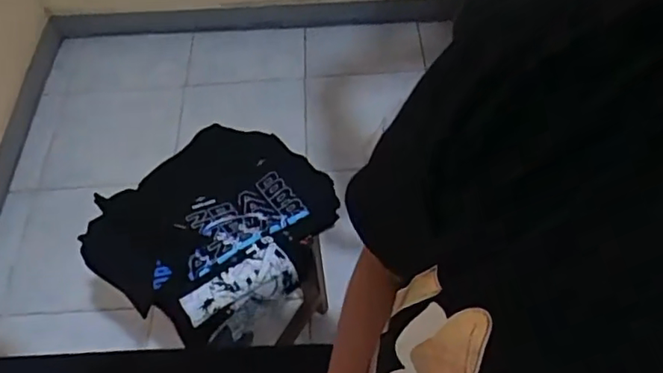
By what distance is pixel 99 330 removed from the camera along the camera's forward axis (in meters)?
1.453

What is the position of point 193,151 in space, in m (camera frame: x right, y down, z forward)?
(-0.235, -0.061, 1.023)

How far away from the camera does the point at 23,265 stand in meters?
1.546

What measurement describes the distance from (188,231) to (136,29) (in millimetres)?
1179

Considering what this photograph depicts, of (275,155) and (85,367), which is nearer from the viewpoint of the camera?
(85,367)

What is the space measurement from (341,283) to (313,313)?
0.114 metres

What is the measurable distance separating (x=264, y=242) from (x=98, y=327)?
29.61 inches

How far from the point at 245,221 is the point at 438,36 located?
1.045 metres

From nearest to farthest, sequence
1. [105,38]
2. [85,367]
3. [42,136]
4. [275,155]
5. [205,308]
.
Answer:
1. [85,367]
2. [205,308]
3. [275,155]
4. [42,136]
5. [105,38]

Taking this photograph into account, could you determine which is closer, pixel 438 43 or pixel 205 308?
pixel 205 308

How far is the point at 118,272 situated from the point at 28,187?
83.3 centimetres

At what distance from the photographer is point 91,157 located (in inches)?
67.03

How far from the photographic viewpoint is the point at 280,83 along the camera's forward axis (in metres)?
1.826

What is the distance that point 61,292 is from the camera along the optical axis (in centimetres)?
150.8

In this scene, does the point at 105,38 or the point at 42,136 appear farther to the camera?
the point at 105,38

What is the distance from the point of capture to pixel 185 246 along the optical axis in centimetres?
90.7

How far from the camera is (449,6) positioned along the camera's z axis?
171.5 cm

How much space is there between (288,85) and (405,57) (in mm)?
359

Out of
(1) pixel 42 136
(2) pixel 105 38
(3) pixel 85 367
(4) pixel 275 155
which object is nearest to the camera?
(3) pixel 85 367

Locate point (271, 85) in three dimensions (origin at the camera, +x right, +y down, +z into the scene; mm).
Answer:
(-183, -308, 1825)

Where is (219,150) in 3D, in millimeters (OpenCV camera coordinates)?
(-190, -62, 1020)

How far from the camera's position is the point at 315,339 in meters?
1.408

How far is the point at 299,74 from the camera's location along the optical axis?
1.825 m
